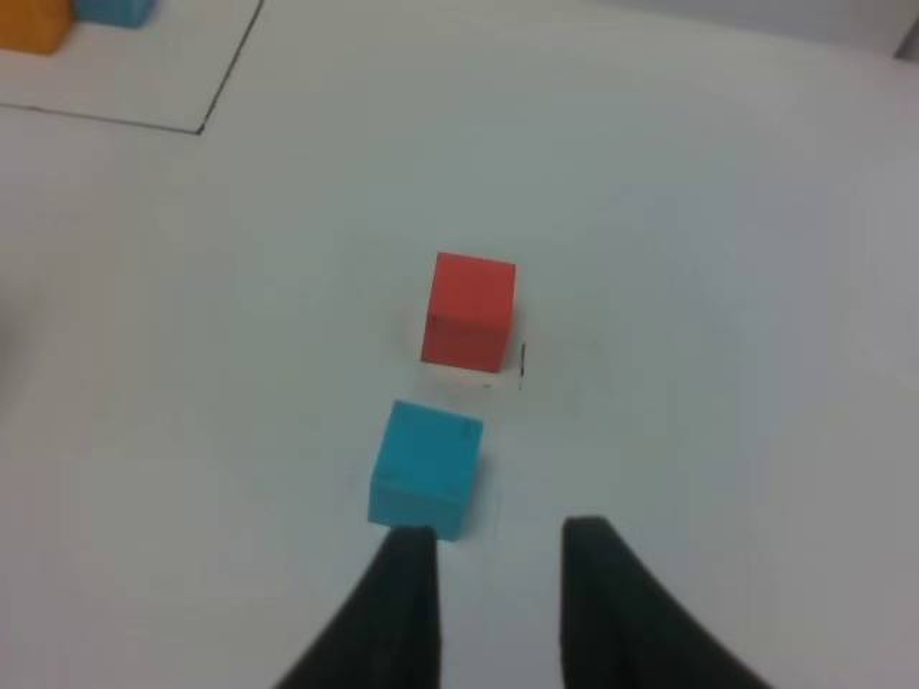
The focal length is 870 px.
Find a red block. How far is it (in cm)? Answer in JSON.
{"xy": [470, 309], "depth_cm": 40.7}
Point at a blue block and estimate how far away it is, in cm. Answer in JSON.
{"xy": [422, 481], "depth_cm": 35.5}
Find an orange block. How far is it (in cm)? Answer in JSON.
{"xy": [33, 25], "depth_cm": 52.2}
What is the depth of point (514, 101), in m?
0.58
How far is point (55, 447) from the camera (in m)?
0.38
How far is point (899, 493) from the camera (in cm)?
42.3
